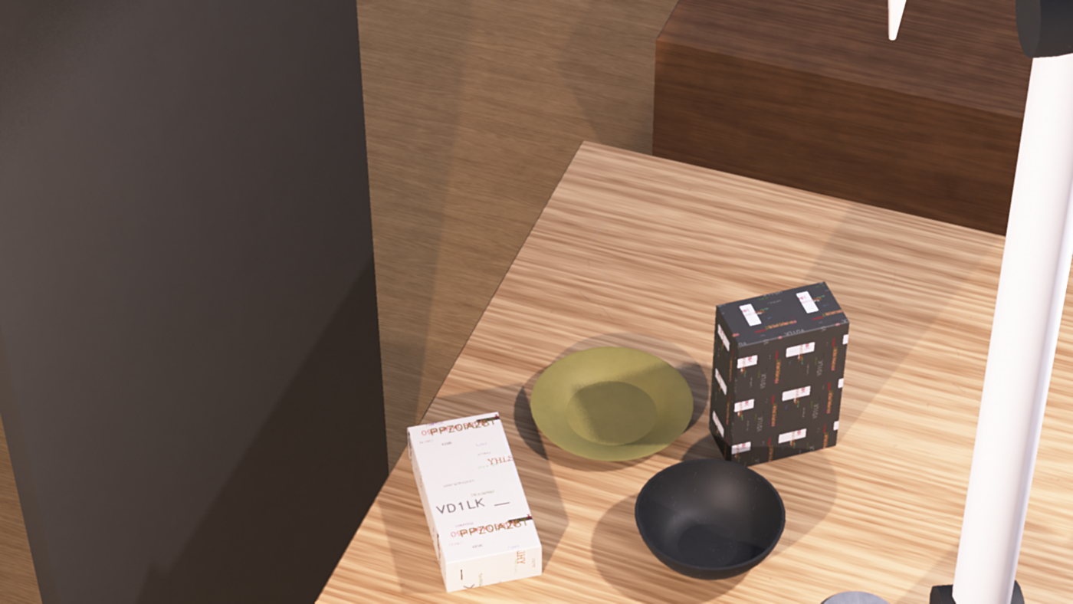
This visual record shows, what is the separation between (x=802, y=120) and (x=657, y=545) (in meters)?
1.443

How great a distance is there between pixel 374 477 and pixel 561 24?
4.295 feet

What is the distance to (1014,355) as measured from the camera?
1.752 metres

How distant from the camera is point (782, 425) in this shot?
220.8cm

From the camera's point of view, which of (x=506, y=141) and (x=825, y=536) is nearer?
(x=825, y=536)

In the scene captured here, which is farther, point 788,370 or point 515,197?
point 515,197

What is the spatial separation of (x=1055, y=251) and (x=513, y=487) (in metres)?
0.643

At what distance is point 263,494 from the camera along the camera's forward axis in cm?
268.1

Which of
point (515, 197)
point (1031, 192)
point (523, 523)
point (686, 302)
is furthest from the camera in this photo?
point (515, 197)

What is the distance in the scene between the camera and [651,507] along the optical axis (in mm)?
2158

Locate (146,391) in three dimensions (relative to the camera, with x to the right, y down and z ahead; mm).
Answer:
(-375, 86, 2316)

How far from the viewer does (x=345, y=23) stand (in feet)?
8.470

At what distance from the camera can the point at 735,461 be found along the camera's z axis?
2220 mm

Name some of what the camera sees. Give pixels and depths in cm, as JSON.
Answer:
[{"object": "plate", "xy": [611, 403], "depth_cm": 228.9}, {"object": "bowl", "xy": [710, 518], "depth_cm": 217.8}]

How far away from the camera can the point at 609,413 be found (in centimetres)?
228.0

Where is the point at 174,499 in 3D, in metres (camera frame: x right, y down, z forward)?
(-0.367, 0.200, 2.444)

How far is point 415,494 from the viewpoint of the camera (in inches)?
86.96

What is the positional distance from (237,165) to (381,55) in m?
1.684
